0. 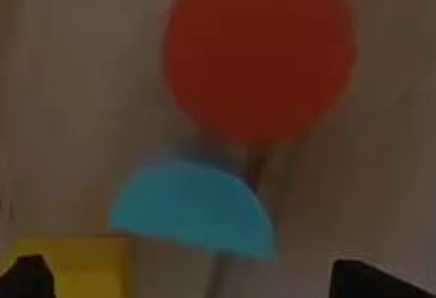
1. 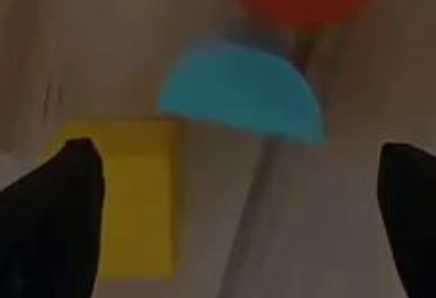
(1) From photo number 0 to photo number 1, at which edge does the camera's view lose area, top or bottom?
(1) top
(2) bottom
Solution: 1
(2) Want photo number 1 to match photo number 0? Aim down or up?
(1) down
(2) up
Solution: 2
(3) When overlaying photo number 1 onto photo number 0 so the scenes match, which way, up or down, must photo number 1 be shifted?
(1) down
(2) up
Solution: 1
